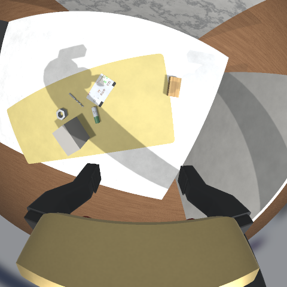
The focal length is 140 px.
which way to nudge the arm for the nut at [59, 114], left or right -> left
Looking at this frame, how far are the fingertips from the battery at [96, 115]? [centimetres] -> about 32.5 centimetres
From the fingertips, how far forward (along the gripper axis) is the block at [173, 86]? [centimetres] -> about 27.8 centimetres
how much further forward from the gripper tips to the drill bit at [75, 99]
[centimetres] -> about 30.3 centimetres
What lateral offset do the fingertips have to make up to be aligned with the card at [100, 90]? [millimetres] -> left 115 millimetres
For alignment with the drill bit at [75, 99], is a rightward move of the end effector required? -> no
